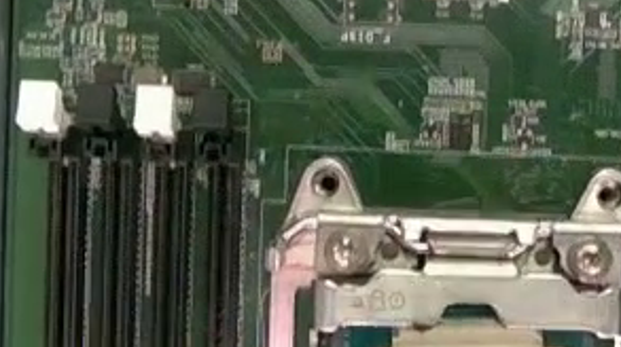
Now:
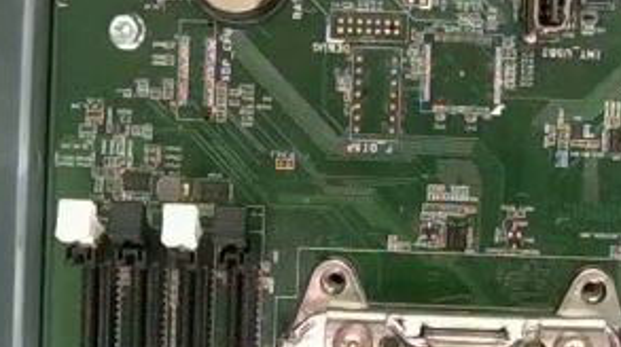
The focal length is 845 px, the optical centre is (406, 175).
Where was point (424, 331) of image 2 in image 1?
[426, 235]
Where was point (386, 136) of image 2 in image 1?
[384, 24]
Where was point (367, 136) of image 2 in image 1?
[363, 24]
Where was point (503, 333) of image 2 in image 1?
[513, 238]
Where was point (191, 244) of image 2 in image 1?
[168, 133]
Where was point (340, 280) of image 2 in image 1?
[333, 183]
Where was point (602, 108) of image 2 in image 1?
out of view
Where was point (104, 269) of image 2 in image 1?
[73, 167]
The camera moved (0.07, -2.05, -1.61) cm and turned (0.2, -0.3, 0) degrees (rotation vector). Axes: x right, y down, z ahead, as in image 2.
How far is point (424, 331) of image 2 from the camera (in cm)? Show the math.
Match in image 1: (426, 235)
Lens distortion: small
Without the rotation = (426, 235) rotated by (-0.2, 0.3, 0) degrees = (430, 238)
Parallax in y = 238 - 331 = -93 px
Pixels from centre = 238 - 175 = 63 px
Depth = (focal length × move down - pixels from centre × move ahead) / parallax = (845 × (-2.05) - 63 × (-1.61)) / (-93) = (-1732.25 - (-101.43)) / (-93) = -1630.82 / (-93) = 17.5 cm
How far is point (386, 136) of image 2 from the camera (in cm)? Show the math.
Match in image 1: (384, 24)
Lens distortion: small
Without the rotation = (384, 24) rotated by (-0.2, 0.3, 0) degrees = (388, 27)
Parallax in y = 27 - 136 = -109 px
Pixels from centre = 27 - 175 = -148 px
Depth = (focal length × move down - pixels from centre × move ahead) / parallax = (845 × (-2.05) - (-148) × (-1.61)) / (-109) = (-1732.25 - 238.28) / (-109) = -1970.53 / (-109) = 18.1 cm
